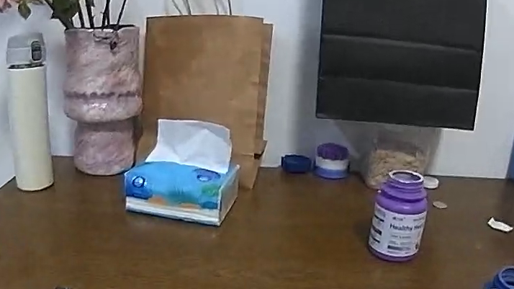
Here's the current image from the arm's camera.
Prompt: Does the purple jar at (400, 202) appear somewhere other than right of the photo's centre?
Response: no

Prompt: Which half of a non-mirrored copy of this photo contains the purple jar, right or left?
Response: right

